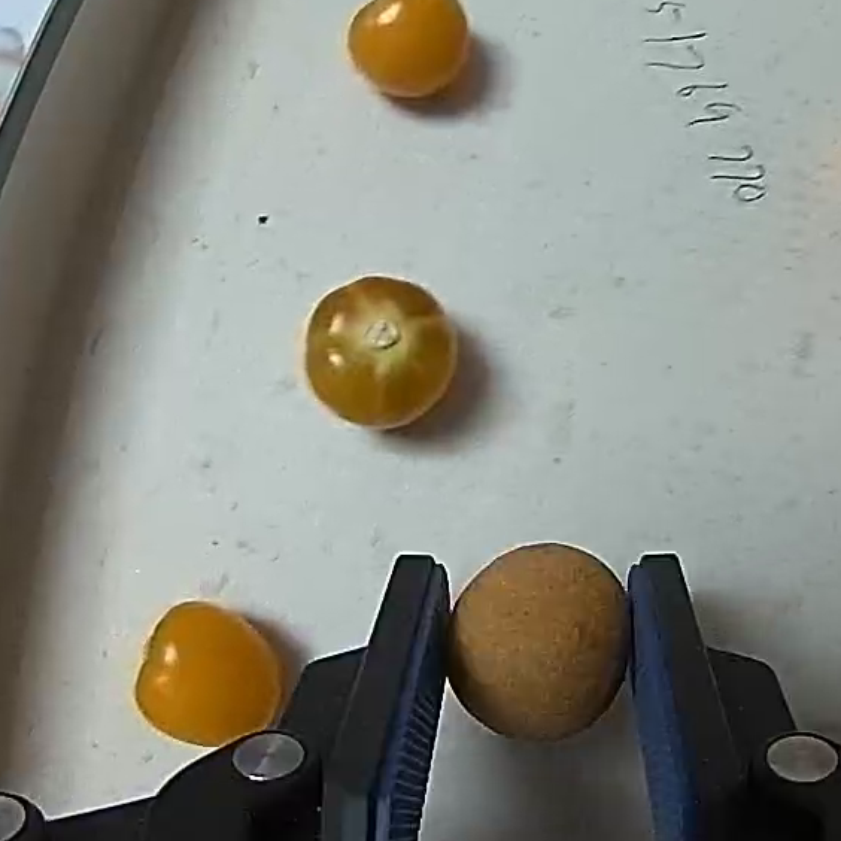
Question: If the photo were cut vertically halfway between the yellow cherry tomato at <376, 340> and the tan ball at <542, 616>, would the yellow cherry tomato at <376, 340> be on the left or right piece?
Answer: left

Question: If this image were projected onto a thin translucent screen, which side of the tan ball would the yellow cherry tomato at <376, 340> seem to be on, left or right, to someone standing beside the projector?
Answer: left

